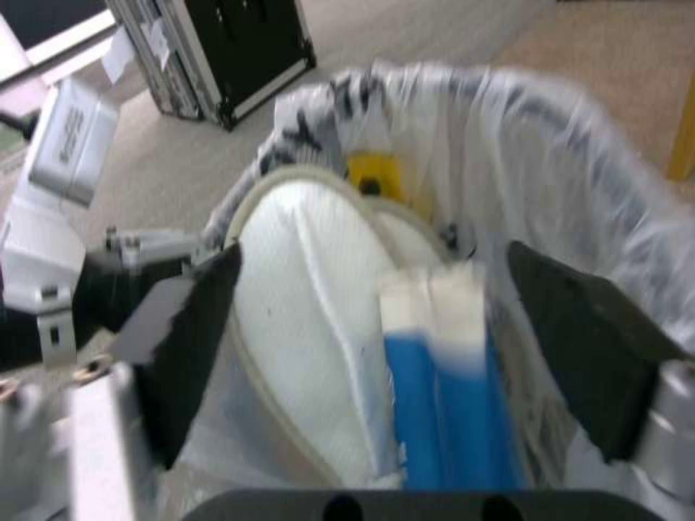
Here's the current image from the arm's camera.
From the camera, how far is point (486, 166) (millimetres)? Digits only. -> 210
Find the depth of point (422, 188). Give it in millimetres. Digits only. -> 228
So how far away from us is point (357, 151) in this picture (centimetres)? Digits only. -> 22.0
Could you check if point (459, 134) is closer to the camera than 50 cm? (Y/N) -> Y.
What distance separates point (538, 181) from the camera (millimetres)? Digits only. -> 200
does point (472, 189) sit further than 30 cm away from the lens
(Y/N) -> N.
